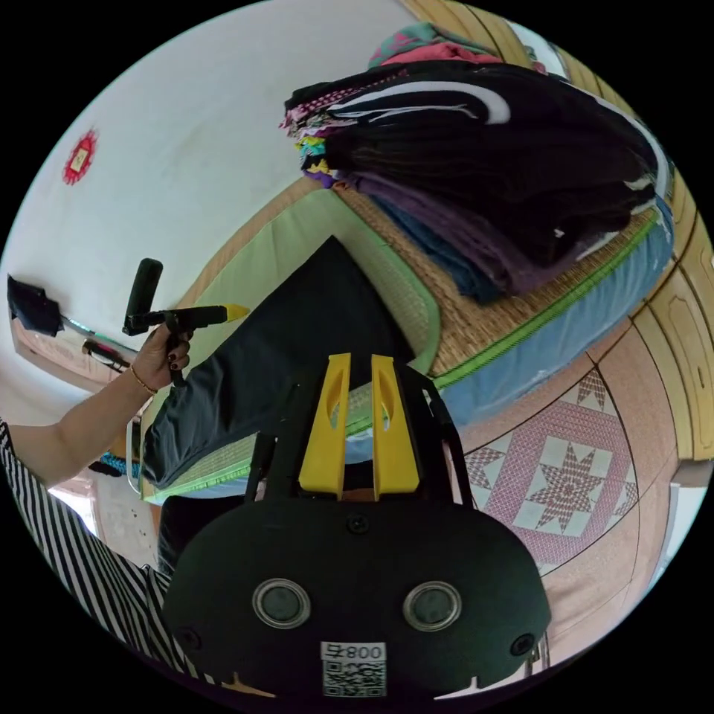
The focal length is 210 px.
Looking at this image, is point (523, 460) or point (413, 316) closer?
point (413, 316)

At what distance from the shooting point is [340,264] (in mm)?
440

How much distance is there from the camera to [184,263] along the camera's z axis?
83.5 centimetres

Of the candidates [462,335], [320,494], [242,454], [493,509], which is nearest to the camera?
[320,494]

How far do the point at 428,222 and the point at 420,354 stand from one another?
8.55 inches

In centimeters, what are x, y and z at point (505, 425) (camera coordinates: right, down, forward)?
(62.8, 26.6, 76.6)

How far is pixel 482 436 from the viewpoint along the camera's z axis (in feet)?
2.624

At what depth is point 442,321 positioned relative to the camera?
0.307 metres

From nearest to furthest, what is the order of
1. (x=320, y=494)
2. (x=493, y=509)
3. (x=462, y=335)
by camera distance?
(x=320, y=494) < (x=462, y=335) < (x=493, y=509)

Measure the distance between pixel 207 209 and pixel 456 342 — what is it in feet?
4.037

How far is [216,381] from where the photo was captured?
545 mm

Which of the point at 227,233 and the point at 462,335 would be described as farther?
the point at 227,233

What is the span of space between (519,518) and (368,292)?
1.101 meters

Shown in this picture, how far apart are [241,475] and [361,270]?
0.541 m

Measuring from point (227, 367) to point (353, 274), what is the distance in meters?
0.437

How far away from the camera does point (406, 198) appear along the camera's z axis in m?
0.300

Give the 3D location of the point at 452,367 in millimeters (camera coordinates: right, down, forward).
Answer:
(126, 5, 274)

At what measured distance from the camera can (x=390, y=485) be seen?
6.0 cm

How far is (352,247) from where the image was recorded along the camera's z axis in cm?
44.6

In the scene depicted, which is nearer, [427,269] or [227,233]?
[427,269]

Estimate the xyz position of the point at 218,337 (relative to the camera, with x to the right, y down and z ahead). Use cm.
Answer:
(-49.2, -9.2, 61.9)

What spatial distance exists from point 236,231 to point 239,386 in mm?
936

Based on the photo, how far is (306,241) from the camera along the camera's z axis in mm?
537
